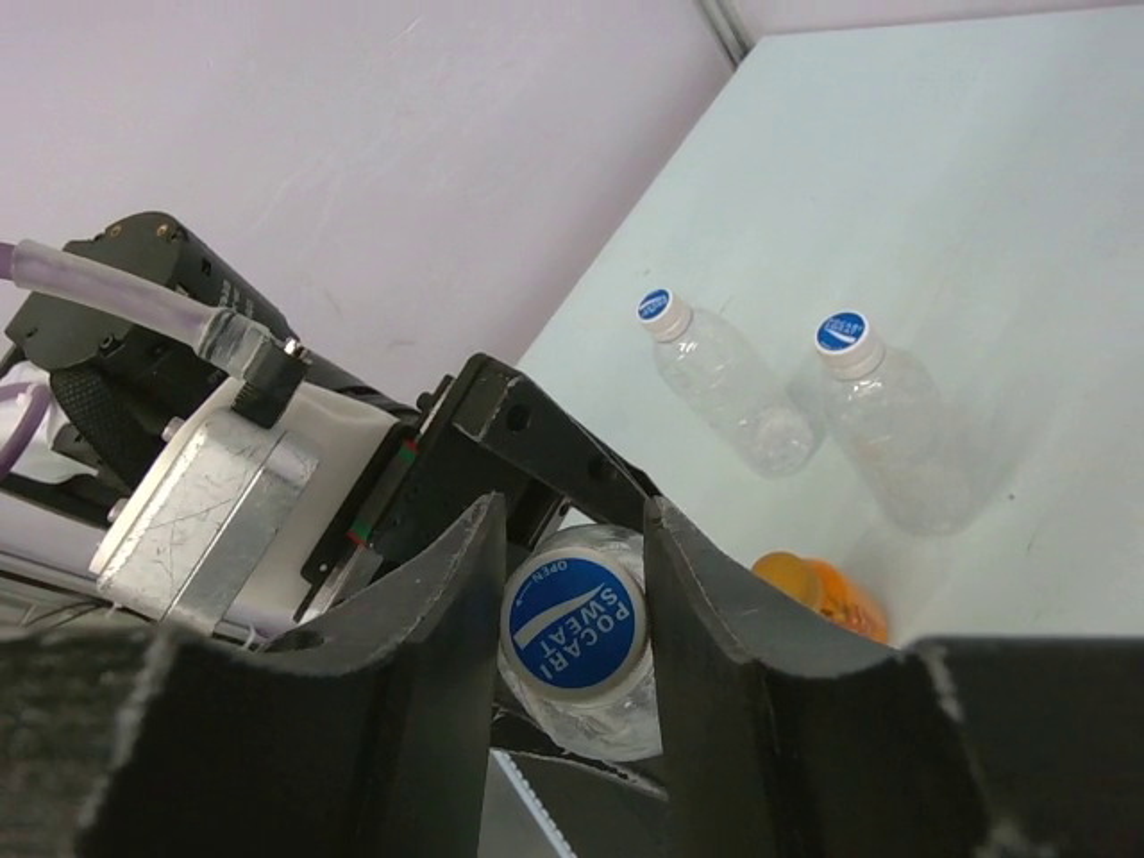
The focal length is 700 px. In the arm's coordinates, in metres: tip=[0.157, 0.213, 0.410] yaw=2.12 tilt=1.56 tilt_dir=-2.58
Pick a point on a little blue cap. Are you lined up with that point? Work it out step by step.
Little blue cap: pixel (574, 615)
Going straight down, the gripper lands at: (988, 803)
Offset right in the image ≈ 0.002 m
Offset up in the image ≈ -0.025 m, after correcting for the viewing angle (in raw pixels, the point is above the landing spot)
Image right, in the arm's axes = (cos(yaw), sin(yaw)) = (cos(2.12), sin(2.12)) = (-0.522, 0.853)
Image up, in the arm's axes = (-sin(yaw), cos(yaw)) = (-0.853, -0.522)
Move = offset right · image right + offset up · image up = 0.002 · (-0.522, 0.853) + (-0.025) · (-0.853, -0.522) = (0.020, 0.015) m
New position = tip + move = (0.157, 0.213) + (0.020, 0.015) = (0.177, 0.228) m
Length of the move = √(0.020² + 0.015²) = 0.025 m
Lined up (within 0.02 m)? 0.025 ≥ 0.02, so no
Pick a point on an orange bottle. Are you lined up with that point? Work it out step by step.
Orange bottle: pixel (815, 585)
Going straight down, the gripper lands at: (988, 803)
Offset right in the image ≈ -0.038 m
Offset up in the image ≈ 0.106 m
Image right, in the arm's axes = (cos(yaw), sin(yaw)) = (cos(2.12), sin(2.12)) = (-0.522, 0.853)
Image up, in the arm's axes = (-sin(yaw), cos(yaw)) = (-0.853, -0.522)
Move = offset right · image right + offset up · image up = -0.038 · (-0.522, 0.853) + 0.106 · (-0.853, -0.522) = (-0.071, -0.088) m
New position = tip + move = (0.157, 0.213) + (-0.071, -0.088) = (0.086, 0.125) m
Length of the move = √((-0.071)² + (-0.088)²) = 0.113 m
Lined up (within 0.02 m)? 0.113 ≥ 0.02, so no
